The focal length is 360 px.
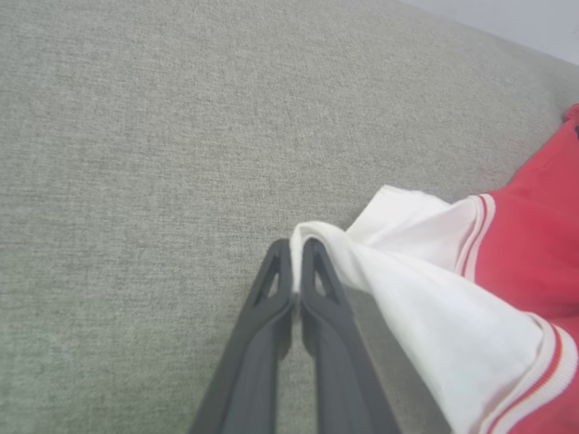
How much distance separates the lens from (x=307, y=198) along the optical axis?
17.7 centimetres

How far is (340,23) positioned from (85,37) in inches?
7.10

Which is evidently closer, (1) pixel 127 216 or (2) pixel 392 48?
(1) pixel 127 216

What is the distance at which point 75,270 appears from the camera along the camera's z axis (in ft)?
0.431

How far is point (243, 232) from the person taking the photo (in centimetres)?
15.7

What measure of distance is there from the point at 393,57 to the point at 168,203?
21.1 cm

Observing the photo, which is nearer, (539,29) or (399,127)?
(399,127)

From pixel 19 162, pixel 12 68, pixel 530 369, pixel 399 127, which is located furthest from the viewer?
pixel 399 127

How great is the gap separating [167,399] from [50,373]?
3.7 cm

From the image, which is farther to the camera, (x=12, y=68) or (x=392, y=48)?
(x=392, y=48)

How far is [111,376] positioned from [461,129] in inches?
9.72

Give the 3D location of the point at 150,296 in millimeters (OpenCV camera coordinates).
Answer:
(-51, 29, 135)

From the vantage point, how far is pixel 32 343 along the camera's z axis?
0.386 ft

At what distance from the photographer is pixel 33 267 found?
0.128 m

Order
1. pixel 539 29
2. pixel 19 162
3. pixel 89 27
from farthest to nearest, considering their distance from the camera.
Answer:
pixel 539 29 → pixel 89 27 → pixel 19 162

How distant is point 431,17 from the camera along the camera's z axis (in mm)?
360

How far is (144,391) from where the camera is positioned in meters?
0.121

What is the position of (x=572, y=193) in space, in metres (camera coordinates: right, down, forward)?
(0.214, -0.018, 0.258)

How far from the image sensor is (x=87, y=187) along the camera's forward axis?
14.7 cm

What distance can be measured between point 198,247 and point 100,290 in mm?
38

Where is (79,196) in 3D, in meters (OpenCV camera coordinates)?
(-0.082, -0.008, 0.145)

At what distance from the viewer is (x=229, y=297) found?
142 millimetres
